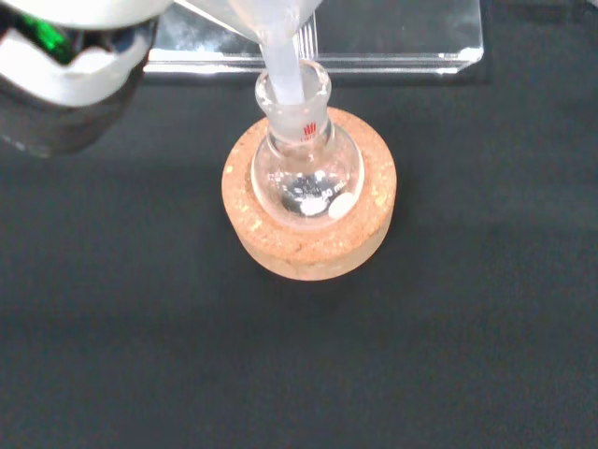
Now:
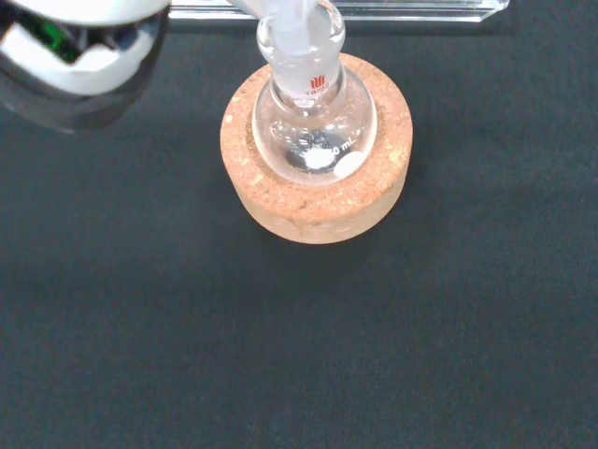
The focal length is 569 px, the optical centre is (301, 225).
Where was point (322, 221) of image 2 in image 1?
[316, 262]
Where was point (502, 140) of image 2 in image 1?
[478, 182]
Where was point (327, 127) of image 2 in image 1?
[319, 178]
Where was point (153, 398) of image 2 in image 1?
[163, 427]
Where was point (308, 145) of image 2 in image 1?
[302, 192]
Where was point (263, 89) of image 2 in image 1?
[261, 142]
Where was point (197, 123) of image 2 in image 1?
[199, 169]
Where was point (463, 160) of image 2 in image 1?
[443, 201]
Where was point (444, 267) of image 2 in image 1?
[428, 301]
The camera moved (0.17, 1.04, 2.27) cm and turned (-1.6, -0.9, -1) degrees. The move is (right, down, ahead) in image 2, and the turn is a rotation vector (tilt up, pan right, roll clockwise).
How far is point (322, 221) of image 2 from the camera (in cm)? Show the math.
Match in image 1: (316, 262)
Lens distortion: small
Without the rotation = (316, 262) rotated by (1.6, 0.9, 1) degrees = (324, 246)
Disparity in y = 246 - 221 = 25 px
Pixels from centre = 246 - 225 = 21 px
Depth = (focal length · move down - pixels from centre · move ahead) / disparity = (569 · 1.04 - 21 · 2.27) / 25 = (591.76 - 47.67) / 25 = 544.09 / 25 = 21.8 cm
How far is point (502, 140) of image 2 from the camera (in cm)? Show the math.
Match in image 1: (478, 182)
Lens distortion: small
Without the rotation = (478, 182) rotated by (1.6, 0.9, 1) degrees = (489, 169)
Disparity in y = 169 - 140 = 29 px
Pixels from centre = 169 - 225 = -56 px
Depth = (focal length · move down - pixels from centre · move ahead) / disparity = (569 · 1.04 - (-56) · 2.27) / 29 = (591.76 - (-127.12)) / 29 = 718.88 / 29 = 24.8 cm
